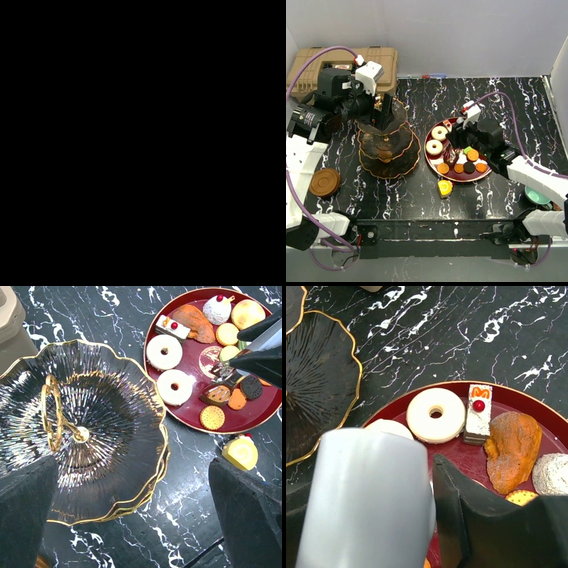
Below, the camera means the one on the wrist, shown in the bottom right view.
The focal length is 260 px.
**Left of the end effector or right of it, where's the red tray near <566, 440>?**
right

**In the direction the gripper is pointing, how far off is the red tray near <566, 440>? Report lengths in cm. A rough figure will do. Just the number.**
9

